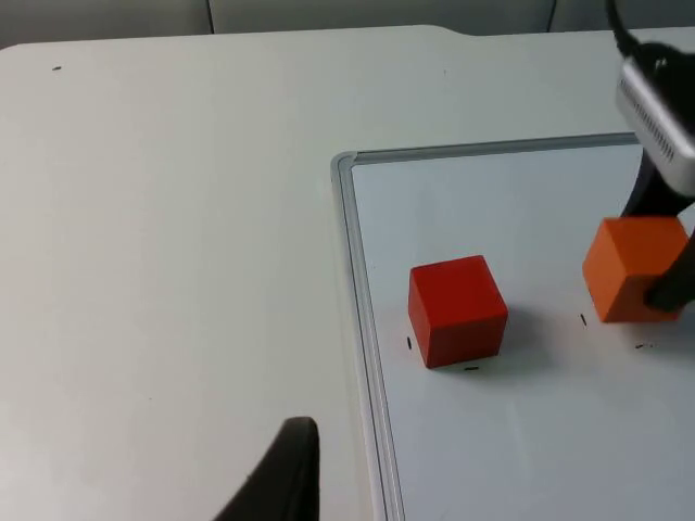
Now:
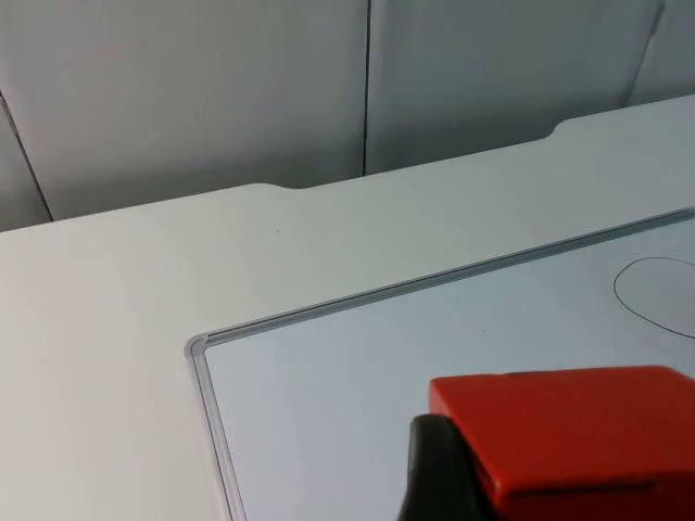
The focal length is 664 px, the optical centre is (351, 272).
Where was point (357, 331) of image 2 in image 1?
[518, 174]
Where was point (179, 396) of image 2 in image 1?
[320, 203]
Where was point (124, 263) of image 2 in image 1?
[281, 80]
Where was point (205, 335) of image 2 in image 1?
[355, 153]
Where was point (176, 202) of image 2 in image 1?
[340, 33]
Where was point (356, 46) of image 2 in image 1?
out of view
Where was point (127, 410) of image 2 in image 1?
[267, 206]
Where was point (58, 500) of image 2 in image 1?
[190, 270]
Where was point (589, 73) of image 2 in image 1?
out of view
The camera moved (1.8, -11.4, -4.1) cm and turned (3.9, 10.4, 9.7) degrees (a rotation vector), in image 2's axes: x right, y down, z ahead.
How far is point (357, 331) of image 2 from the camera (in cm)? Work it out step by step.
In image 1: (518, 174)
Lens distortion: small
Corrected for the turn = (518, 174) rotated by (-3.9, -10.4, -9.7) degrees = (379, 206)
Parallax in y = 206 - 331 = -125 px
Pixels from centre = 206 - 272 = -66 px
Depth = (focal length · move down - pixels from centre · move ahead) / parallax = (664 · (-11.4) - (-66) · (-4.1)) / (-125) = (-7569.6 - 270.6) / (-125) = -7840.2 / (-125) = 62.7 cm
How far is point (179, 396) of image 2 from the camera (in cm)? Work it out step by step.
In image 1: (320, 203)
Lens distortion: small
Corrected for the turn = (320, 203) rotated by (-3.9, -10.4, -9.7) degrees = (190, 264)
Parallax in y = 264 - 396 = -132 px
Pixels from centre = 264 - 272 = -8 px
Depth = (focal length · move down - pixels from centre · move ahead) / parallax = (664 · (-11.4) - (-8) · (-4.1)) / (-132) = (-7569.6 - 32.8) / (-132) = -7602.4 / (-132) = 57.6 cm
